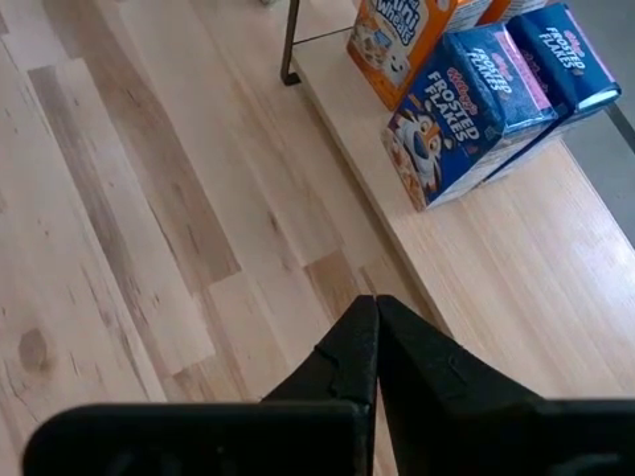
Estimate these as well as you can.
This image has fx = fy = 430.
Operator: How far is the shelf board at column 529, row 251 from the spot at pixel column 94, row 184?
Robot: About 14.2 inches.
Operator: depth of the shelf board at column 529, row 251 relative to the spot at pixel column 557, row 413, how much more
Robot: Roughly 12.5 inches.
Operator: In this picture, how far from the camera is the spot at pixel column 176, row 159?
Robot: 14.6 inches.
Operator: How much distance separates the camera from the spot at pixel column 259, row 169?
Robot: That's 15.0 inches.
